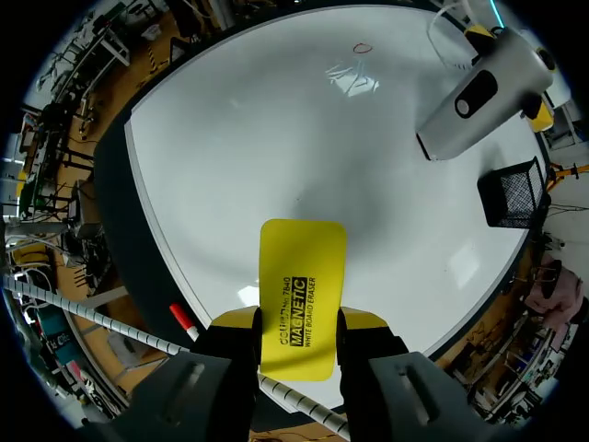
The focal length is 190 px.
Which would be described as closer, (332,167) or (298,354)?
(298,354)

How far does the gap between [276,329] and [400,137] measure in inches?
8.86

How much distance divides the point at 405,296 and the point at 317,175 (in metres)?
0.166

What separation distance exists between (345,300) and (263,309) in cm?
11.8

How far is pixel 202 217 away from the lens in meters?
0.194

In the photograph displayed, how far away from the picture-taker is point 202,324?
196 mm

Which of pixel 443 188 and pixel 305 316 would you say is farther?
pixel 443 188

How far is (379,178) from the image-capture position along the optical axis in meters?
0.188

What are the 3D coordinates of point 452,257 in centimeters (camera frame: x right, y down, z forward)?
(19.2, 4.0, 18.5)

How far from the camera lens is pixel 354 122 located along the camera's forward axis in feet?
0.617

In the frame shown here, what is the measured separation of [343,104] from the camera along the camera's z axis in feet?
0.618

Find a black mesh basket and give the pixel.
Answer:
(511, 190)

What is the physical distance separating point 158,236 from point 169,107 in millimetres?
186

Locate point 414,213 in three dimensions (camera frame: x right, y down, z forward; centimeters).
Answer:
(12.7, -1.4, 18.7)

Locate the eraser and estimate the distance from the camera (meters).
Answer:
(302, 294), 0.099 meters

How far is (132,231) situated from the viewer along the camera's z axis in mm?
200

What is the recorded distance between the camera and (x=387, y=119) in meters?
0.187

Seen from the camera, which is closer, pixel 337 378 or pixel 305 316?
pixel 305 316

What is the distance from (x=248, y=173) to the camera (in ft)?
0.630
